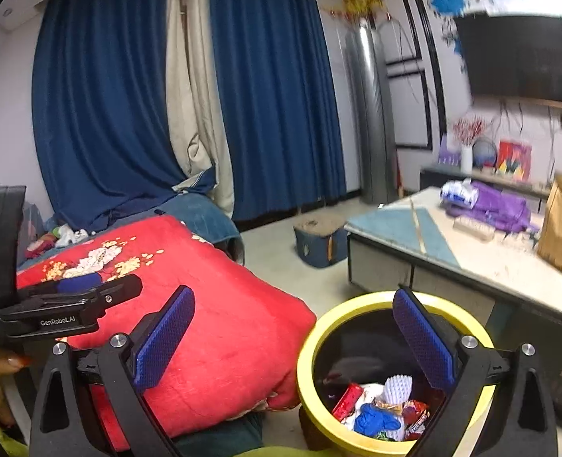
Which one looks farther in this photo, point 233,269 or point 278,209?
point 278,209

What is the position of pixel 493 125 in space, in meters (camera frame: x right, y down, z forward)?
(1.654, -0.803, 1.239)

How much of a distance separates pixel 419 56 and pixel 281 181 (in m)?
1.815

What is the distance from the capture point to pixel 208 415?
0.197 m

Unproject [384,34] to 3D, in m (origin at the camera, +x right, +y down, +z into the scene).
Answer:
(1.039, -2.002, 1.762)

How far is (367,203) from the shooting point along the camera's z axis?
2385 millimetres

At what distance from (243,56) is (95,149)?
1.376m

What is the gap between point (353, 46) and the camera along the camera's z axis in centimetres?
180.5

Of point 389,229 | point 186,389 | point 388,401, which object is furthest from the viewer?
point 389,229

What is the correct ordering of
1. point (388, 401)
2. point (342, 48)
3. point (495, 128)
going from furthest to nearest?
point (342, 48), point (495, 128), point (388, 401)

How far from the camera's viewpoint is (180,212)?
1.217 m

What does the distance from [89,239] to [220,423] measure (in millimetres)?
1342

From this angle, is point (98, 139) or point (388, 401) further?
point (98, 139)

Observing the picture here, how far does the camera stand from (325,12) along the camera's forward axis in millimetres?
1796

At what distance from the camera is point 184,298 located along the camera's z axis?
0.103 m

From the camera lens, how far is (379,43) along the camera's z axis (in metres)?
1.735

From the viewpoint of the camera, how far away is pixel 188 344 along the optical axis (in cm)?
24.5

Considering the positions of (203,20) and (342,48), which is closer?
(203,20)

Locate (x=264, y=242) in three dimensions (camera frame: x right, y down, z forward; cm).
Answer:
(-12.8, 10.9, 190.6)

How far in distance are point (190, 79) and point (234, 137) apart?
2.028ft

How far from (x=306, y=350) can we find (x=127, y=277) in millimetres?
231

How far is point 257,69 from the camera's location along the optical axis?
1733 millimetres

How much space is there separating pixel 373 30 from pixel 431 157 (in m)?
1.382
